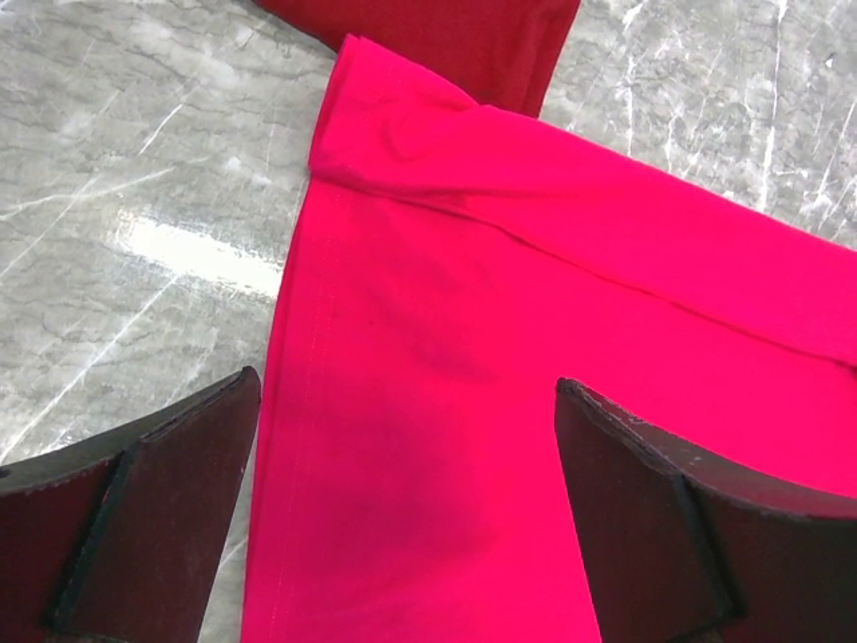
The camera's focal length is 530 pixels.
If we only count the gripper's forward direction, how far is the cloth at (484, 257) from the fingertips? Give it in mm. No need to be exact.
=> 134mm.
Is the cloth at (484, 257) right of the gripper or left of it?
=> Right.
